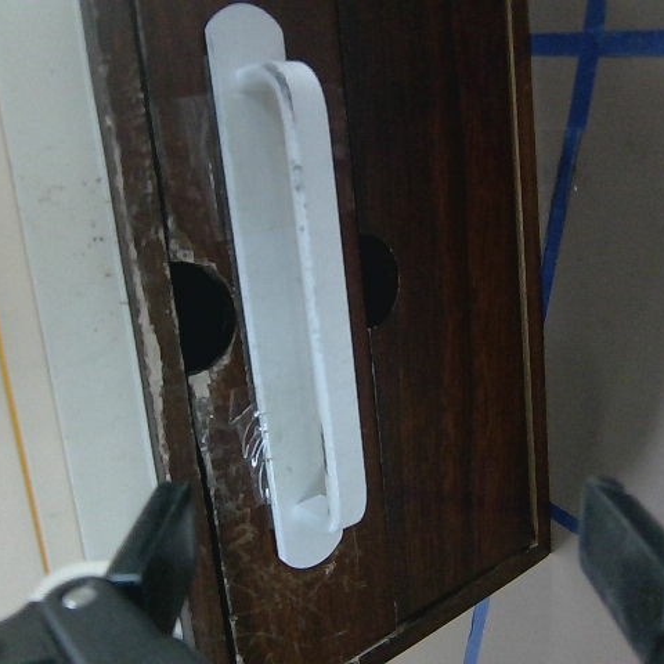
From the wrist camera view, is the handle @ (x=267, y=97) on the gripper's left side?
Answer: yes
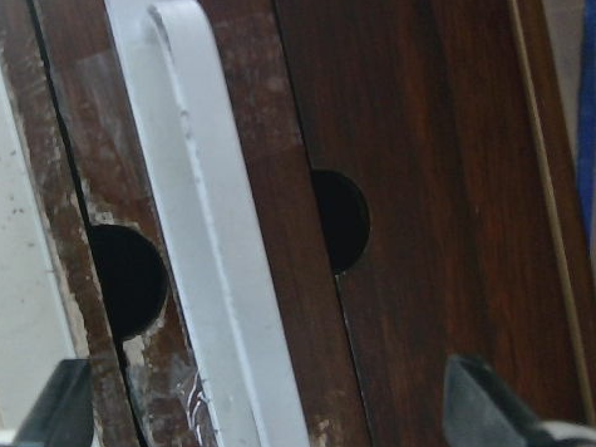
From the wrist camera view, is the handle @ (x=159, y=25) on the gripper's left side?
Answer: yes
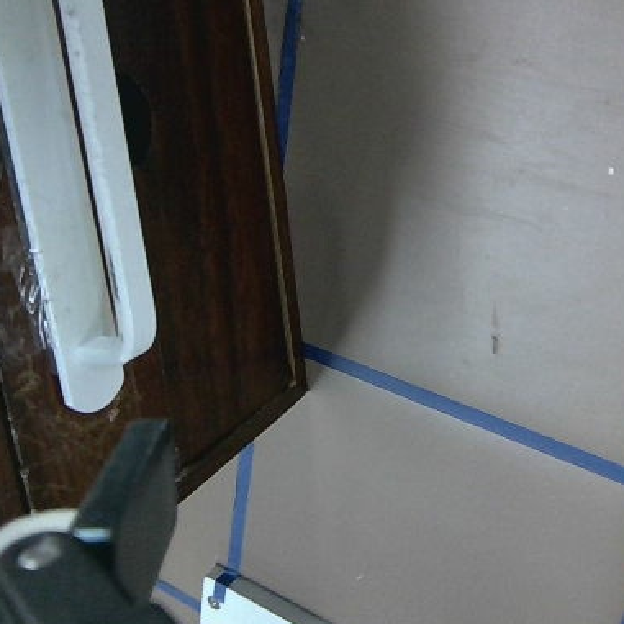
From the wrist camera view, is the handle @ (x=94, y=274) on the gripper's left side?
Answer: yes
